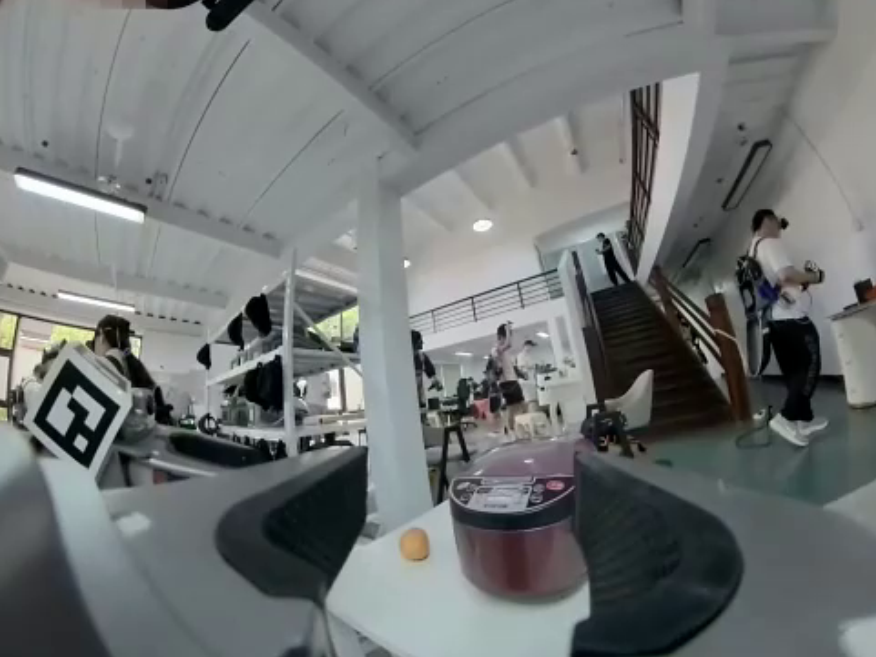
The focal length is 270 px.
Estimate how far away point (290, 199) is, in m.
2.05
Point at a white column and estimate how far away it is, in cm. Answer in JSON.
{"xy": [383, 317], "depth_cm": 154.5}
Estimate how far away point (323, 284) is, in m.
1.53
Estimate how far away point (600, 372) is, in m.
2.77
